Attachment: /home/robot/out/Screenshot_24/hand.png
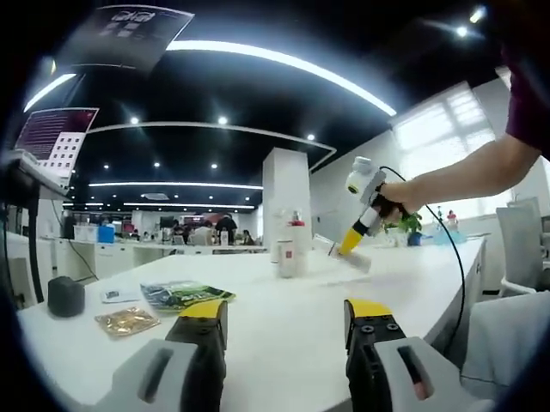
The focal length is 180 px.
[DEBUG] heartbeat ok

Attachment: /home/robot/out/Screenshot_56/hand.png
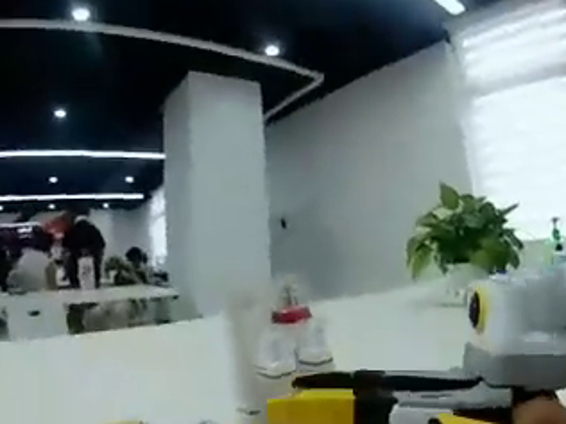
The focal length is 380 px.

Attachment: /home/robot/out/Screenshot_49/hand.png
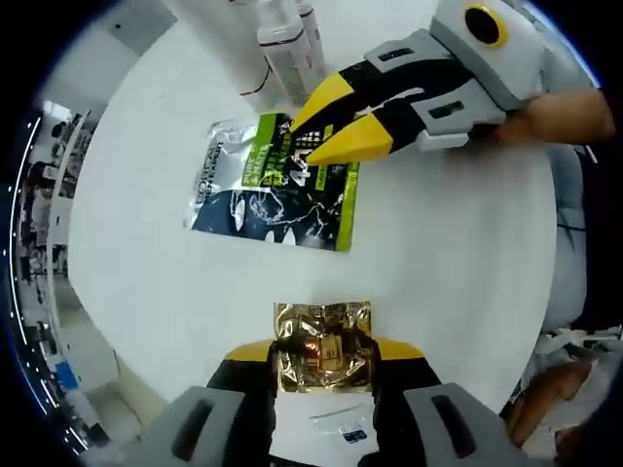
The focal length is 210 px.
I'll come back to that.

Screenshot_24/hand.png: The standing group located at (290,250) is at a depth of 42 centimeters.
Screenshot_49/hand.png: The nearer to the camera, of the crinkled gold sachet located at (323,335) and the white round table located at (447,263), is the crinkled gold sachet.
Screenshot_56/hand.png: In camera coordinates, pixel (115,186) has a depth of 489 centimeters.
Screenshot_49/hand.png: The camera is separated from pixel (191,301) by 17 centimeters.
